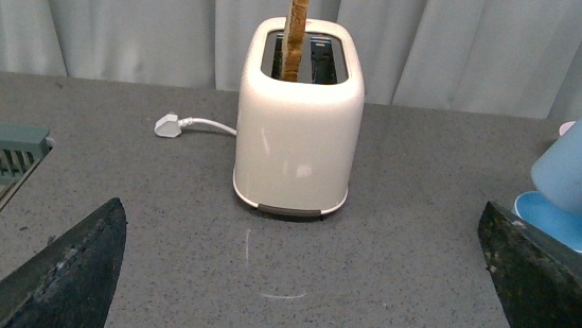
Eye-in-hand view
the cup at pixel (565, 173) depth from viewpoint = 0.389 m.
the cup at pixel (565, 173) horizontal offset from tool tip = 0.275 m right.
